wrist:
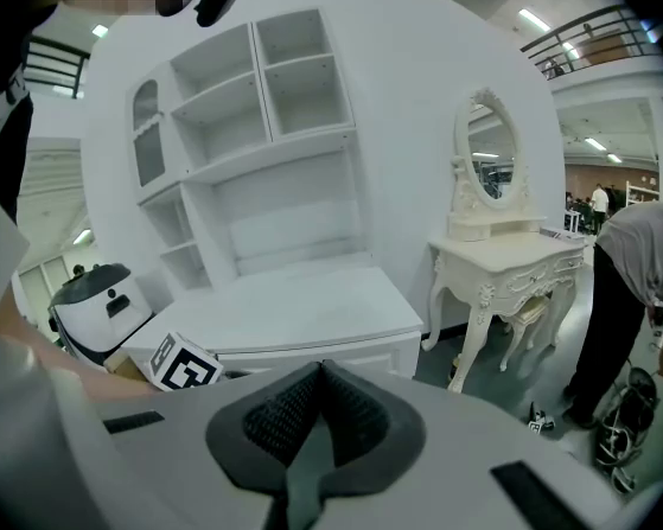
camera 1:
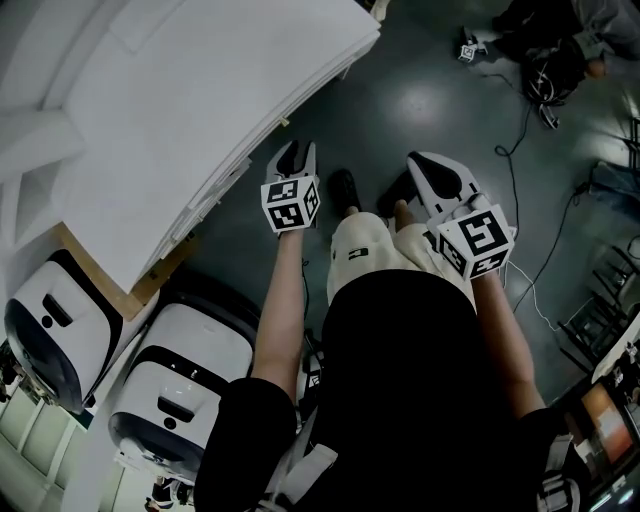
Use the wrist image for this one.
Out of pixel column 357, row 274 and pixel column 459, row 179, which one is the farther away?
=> pixel column 459, row 179
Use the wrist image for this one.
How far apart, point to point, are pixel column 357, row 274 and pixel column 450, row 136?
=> 35.8 inches
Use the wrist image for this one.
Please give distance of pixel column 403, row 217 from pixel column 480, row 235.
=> 16.4 inches
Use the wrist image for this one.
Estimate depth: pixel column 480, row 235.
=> 30.7 inches
